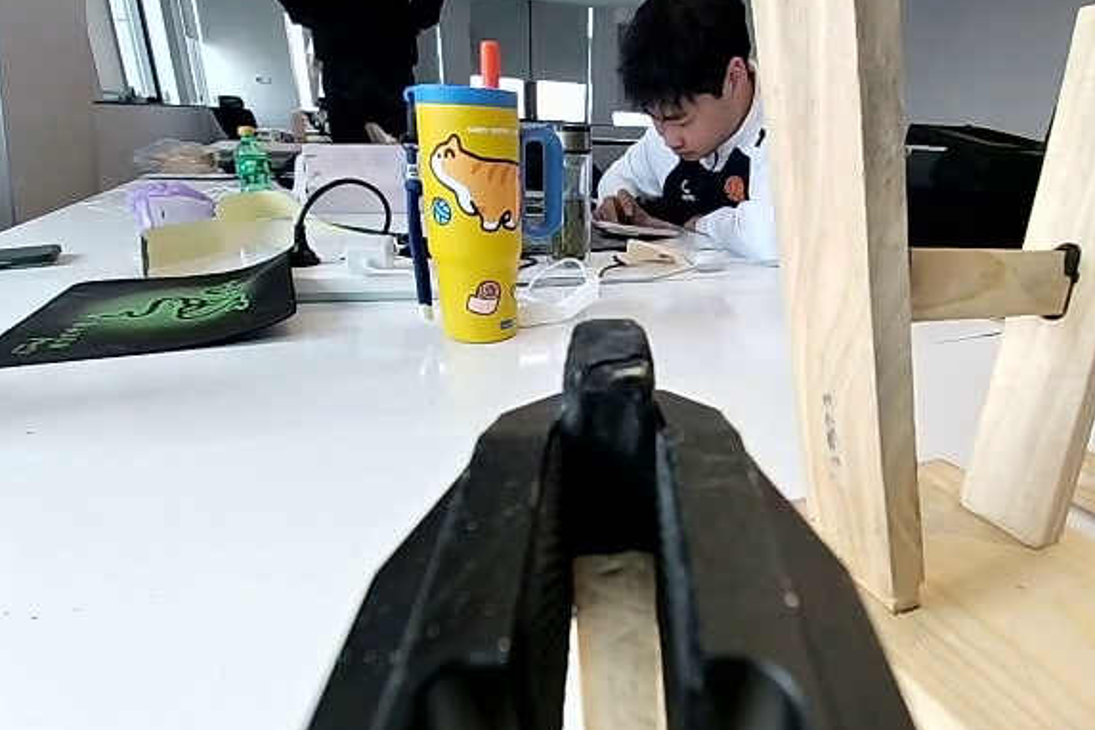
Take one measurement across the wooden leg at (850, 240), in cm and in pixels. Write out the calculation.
True size: about 3.6 cm
Endpoints: (780, 244), (906, 237)
Size in pixels = sqrt((906 - 780)^2 + (244 - 237)^2) = 126 px
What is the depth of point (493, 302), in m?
0.52
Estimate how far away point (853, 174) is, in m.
0.16
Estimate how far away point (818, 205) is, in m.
0.17
